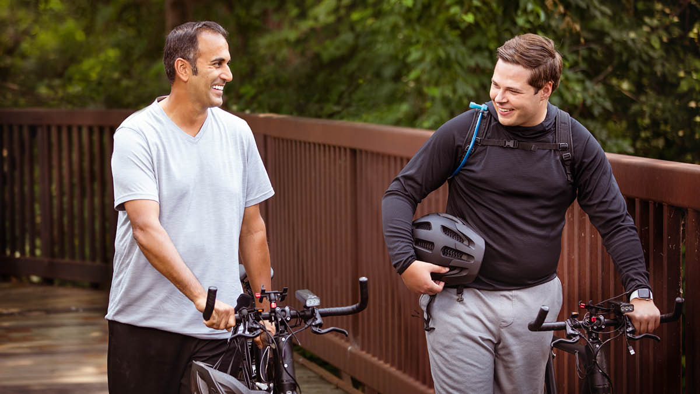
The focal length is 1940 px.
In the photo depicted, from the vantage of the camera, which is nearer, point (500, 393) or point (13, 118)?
point (500, 393)

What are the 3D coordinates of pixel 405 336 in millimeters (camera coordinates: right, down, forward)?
(295, 738, 10252)

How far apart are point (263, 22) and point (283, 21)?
5.78 ft

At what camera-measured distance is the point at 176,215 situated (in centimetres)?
666

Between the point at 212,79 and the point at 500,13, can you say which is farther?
the point at 500,13

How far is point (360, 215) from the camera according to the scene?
36.6 feet

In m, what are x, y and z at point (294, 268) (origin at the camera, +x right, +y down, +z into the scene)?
(-0.37, 0.48, 12.92)

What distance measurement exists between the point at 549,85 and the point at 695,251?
2.52ft

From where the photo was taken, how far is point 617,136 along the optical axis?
14.7 metres

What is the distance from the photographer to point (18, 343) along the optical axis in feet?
45.5

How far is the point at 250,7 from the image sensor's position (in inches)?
845

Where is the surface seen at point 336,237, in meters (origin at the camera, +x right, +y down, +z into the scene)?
(-0.08, 0.24, 11.74)

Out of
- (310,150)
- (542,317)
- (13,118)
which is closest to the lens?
(542,317)

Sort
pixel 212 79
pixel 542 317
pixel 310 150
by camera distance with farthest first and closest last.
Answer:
pixel 310 150 → pixel 212 79 → pixel 542 317

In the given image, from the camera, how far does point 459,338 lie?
264 inches

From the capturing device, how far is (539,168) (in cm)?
646

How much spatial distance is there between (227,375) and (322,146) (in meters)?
6.40

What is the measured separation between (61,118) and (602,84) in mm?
5194

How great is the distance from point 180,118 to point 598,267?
1.80 meters

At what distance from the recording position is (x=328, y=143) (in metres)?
11.9

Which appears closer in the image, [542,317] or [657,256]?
[542,317]

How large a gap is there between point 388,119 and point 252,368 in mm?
8952

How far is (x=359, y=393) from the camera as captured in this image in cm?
1148
